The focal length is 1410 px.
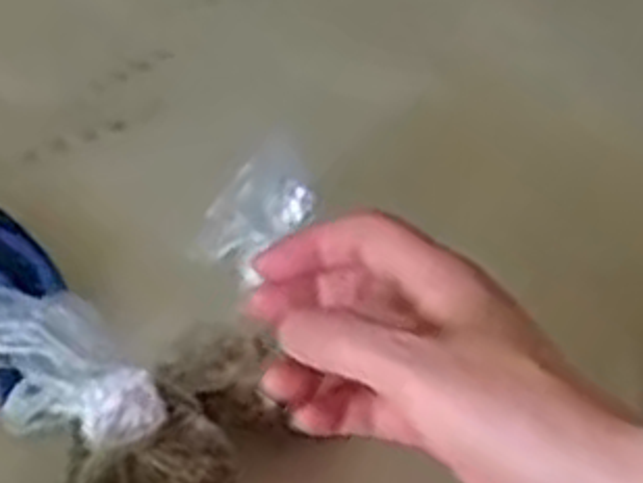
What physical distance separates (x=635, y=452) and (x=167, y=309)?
0.830ft

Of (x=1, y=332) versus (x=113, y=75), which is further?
(x=113, y=75)

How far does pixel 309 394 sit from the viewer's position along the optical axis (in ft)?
1.626

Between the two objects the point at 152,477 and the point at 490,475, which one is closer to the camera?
the point at 490,475

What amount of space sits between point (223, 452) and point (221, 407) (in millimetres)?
34

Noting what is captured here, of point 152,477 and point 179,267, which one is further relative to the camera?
point 179,267

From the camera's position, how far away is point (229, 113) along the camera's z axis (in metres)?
0.737

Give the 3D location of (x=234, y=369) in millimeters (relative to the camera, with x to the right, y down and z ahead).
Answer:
(-33, 48, 537)

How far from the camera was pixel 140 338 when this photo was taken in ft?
2.005

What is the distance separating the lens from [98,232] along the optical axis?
0.669 m

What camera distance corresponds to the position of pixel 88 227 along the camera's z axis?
0.672 m

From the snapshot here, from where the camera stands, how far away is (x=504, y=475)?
0.436 m

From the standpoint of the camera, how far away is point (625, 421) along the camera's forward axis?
422 millimetres

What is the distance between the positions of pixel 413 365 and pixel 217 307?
0.156 meters

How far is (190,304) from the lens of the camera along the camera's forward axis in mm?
597

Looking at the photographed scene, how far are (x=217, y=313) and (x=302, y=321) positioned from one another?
0.111m

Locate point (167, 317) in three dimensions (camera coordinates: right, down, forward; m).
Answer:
(-0.065, 0.032, 0.606)

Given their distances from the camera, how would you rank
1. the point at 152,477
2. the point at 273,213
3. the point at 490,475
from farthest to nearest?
the point at 273,213 > the point at 152,477 > the point at 490,475

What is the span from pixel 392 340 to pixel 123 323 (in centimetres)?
21.5

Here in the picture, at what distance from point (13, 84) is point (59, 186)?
0.275ft

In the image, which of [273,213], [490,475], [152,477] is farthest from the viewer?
[273,213]

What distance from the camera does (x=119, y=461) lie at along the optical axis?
0.494 metres

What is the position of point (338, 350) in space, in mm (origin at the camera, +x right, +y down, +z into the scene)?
(5, 35, 454)
